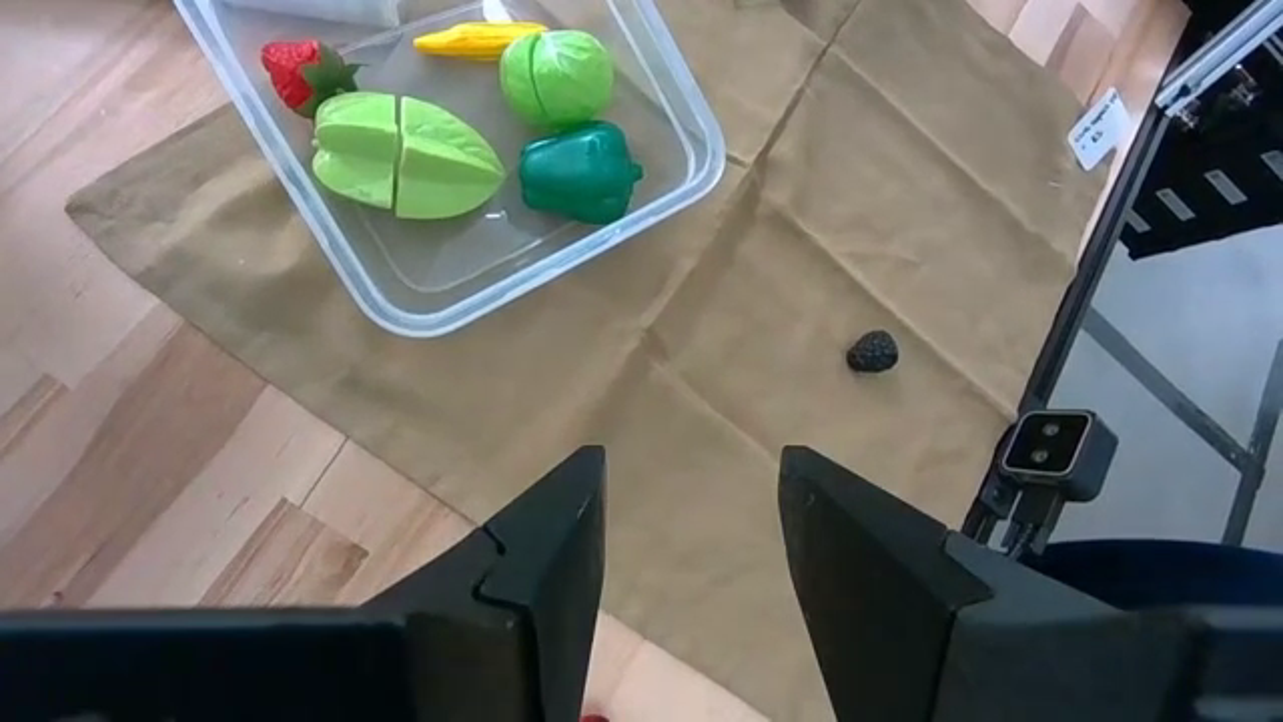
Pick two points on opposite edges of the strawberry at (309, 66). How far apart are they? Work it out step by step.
Actual span ~ 2.9 cm
Edge pixels: (275, 90), (333, 51)
Span in pixels = sqrt((333 - 275)**2 + (90 - 51)**2) = 70 px
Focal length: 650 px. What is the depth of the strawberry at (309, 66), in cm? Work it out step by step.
Distance from the camera = focal length * actual span / span in pixels = 650 * 2.9 / 70 = 26.9 cm
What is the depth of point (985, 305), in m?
0.41
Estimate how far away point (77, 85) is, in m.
0.27
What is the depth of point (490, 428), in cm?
30.4
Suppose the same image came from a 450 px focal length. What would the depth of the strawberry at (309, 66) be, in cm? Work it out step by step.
Distance from the camera = focal length * actual span / span in pixels = 450 * 2.9 / 70 = 18.6 cm
